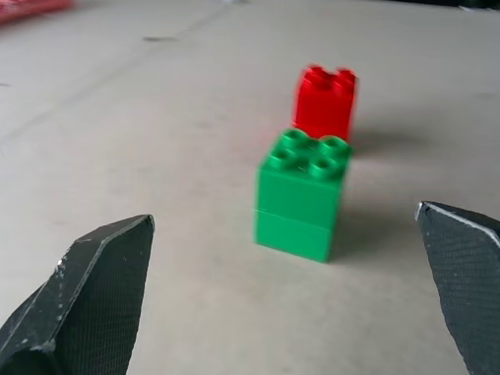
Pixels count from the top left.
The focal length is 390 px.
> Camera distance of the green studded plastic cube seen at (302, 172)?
0.147 m
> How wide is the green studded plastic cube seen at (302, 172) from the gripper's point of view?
0.032 m
